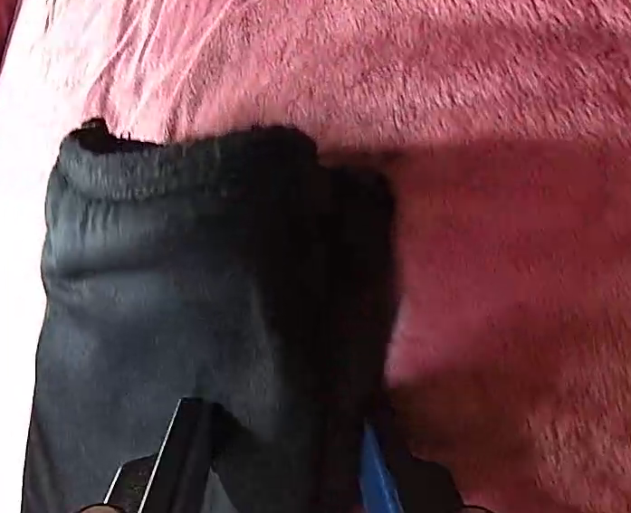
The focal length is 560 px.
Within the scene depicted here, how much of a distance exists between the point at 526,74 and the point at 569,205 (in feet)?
0.11

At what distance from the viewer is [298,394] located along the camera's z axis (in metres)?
0.12

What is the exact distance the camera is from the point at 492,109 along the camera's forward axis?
0.12 metres

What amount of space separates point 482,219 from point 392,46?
0.203 ft

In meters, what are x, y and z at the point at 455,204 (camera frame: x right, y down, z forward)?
(0.033, -0.012, 0.127)

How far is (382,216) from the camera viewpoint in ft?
0.46

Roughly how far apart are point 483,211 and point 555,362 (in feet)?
0.12

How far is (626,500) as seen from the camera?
8.6 cm

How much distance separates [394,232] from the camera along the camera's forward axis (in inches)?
5.46

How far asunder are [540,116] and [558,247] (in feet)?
0.10

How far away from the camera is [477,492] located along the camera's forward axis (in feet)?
0.36

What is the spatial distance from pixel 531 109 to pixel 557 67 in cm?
1.2

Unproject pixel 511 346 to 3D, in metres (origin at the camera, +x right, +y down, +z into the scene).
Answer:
(0.041, 0.019, 0.111)

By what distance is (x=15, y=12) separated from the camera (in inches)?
39.43

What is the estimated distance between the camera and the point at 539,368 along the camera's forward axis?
4.14 inches

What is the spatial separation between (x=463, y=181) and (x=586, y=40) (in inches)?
1.74

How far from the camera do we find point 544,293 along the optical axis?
0.352ft

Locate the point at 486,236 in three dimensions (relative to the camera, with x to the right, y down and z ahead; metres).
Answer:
(0.038, -0.004, 0.120)
